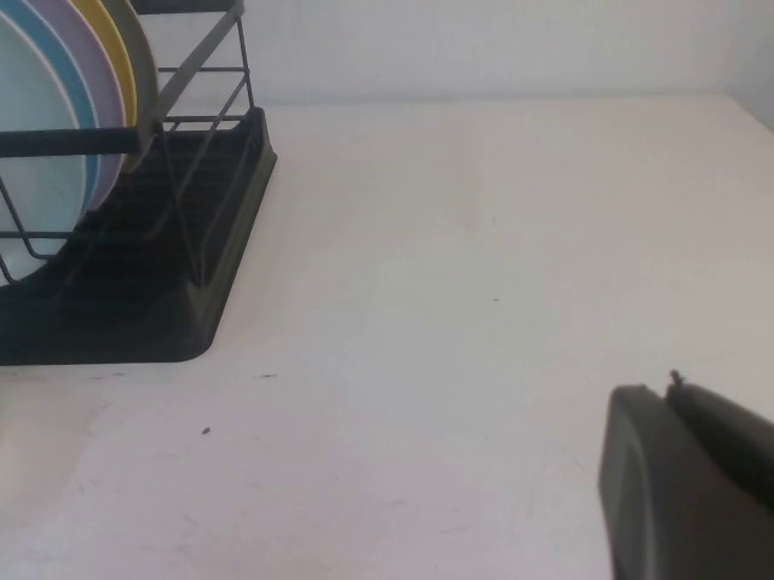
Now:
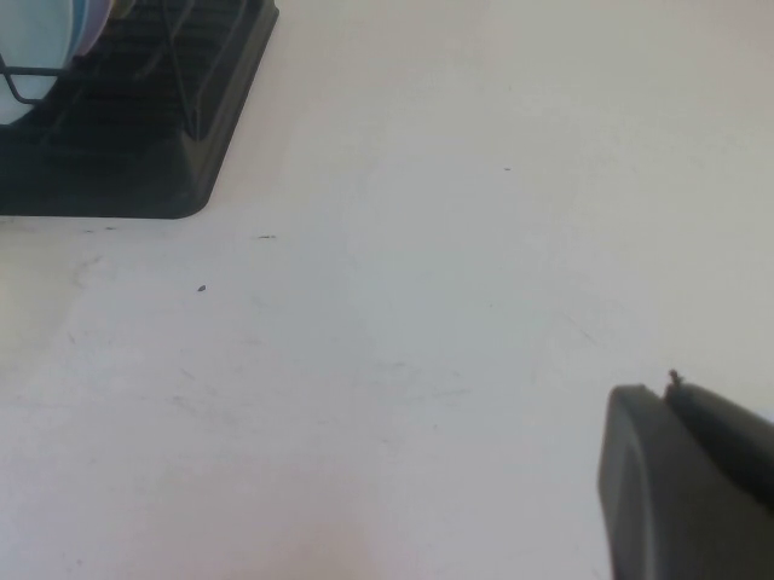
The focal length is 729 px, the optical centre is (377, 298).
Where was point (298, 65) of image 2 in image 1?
[295, 207]
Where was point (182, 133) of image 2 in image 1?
[187, 282]
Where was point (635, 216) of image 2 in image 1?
[622, 341]
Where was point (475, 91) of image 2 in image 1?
[463, 224]
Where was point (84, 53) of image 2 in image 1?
[96, 208]
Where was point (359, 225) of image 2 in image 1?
[357, 360]
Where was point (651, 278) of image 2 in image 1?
hidden
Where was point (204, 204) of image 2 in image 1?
[209, 346]
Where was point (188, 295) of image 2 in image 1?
[193, 439]
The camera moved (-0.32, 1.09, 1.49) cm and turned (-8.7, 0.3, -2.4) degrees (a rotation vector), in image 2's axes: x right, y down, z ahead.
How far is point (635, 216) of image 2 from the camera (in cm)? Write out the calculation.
In image 1: (622, 341)
Lens distortion: small
With the camera's turn undone = (622, 341) rotated by (8.7, -0.3, 2.4) degrees = (618, 240)
Parallax in y = 240 - 216 = 24 px
Pixels from centre = 240 - 298 = -58 px
Depth = (focal length * move down - pixels from centre * move ahead) / parallax = (729 * 1.09 - (-58) * 1.49) / 24 = (794.61 - (-86.42)) / 24 = 881.03 / 24 = 36.7 cm
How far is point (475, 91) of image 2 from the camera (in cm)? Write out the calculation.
In image 1: (463, 224)
Lens distortion: small
With the camera's turn undone = (463, 224) rotated by (8.7, -0.3, 2.4) degrees = (467, 113)
Parallax in y = 113 - 91 = 22 px
Pixels from centre = 113 - 298 = -185 px
Depth = (focal length * move down - pixels from centre * move ahead) / parallax = (729 * 1.09 - (-185) * 1.49) / 22 = (794.61 - (-275.65)) / 22 = 1070.26 / 22 = 48.6 cm
